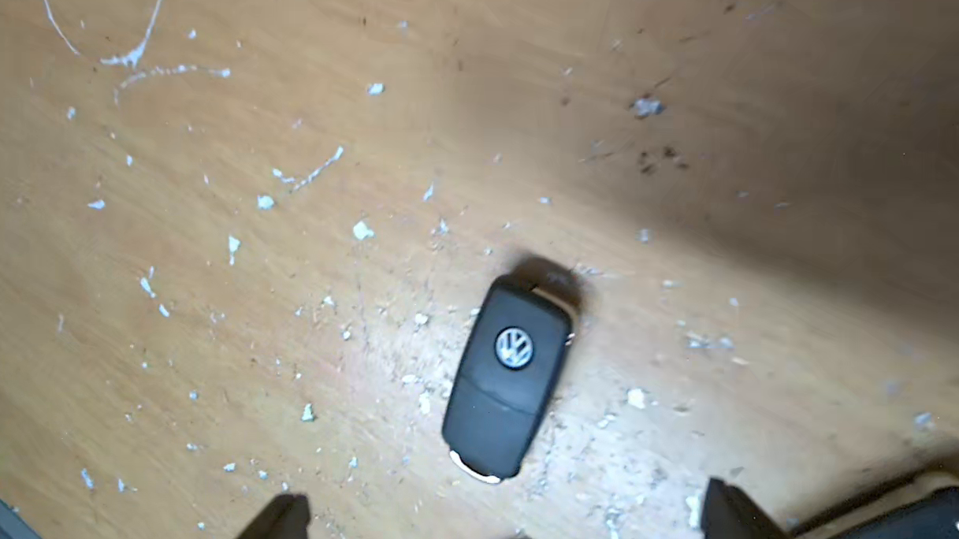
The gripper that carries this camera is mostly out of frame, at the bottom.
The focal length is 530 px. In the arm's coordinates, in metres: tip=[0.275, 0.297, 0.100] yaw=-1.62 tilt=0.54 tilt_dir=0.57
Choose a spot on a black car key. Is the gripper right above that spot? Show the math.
Black car key: pixel (522, 328)
Where the gripper would land: (587, 365)
Error right in the image ~ -0.019 m
Error up in the image ~ 0.014 m
Image right, in the arm's axes = (cos(yaw), sin(yaw)) = (cos(-1.62), sin(-1.62)) = (-0.049, -0.999)
Image up, in the arm's axes = (-sin(yaw), cos(yaw)) = (0.999, -0.049)
Move = error right * image right + error up * image up = -0.019 * (-0.049, -0.999) + 0.014 * (0.999, -0.049) = (0.015, 0.018) m
New position = tip + move = (0.275, 0.297) + (0.015, 0.018) = (0.290, 0.315) m
Distance to move = sqrt(0.015**2 + 0.018**2) = 0.023 m
Lined up (within 0.02 m)? 0.023 >= 0.02, so no
